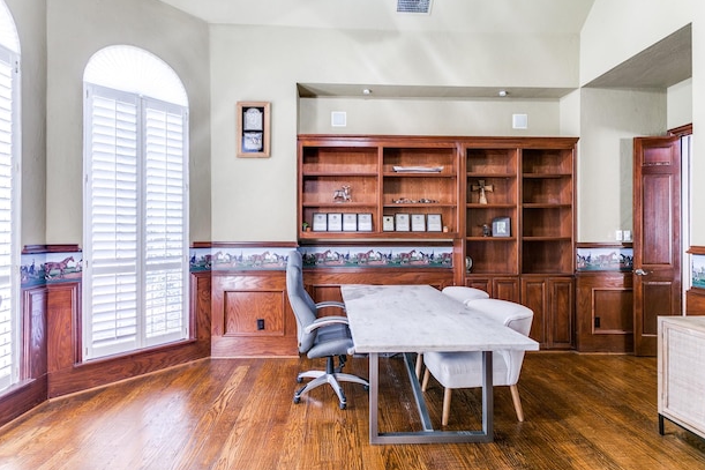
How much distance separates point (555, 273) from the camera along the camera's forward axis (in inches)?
170

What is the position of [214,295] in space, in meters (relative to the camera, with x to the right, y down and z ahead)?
(-1.40, 0.60, 4.03)

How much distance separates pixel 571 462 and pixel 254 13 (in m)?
4.41

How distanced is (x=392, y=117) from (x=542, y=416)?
3190 mm

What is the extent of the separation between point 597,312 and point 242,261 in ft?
12.2

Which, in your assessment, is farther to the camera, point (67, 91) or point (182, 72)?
point (182, 72)

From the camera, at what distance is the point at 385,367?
3.67m

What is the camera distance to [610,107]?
422 cm

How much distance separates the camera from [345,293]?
3424 millimetres

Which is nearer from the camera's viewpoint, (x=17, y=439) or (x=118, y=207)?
(x=17, y=439)

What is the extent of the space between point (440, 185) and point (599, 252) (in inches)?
70.1

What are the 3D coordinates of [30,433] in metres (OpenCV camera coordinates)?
(-2.07, 1.27, 2.55)

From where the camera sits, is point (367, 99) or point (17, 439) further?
point (367, 99)

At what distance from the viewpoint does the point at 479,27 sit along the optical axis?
412cm

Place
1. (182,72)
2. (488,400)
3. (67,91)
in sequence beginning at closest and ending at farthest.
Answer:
(488,400)
(67,91)
(182,72)

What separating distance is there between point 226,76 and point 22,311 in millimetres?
2690

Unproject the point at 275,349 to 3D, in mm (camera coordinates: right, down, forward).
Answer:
(-781, 1152, 4042)

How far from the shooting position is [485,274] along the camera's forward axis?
168 inches

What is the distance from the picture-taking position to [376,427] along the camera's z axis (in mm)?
2363

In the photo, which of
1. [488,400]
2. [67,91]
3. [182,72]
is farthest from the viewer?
[182,72]

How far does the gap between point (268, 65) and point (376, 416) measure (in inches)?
135

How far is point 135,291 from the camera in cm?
347

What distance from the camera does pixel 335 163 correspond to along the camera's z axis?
4.42 meters
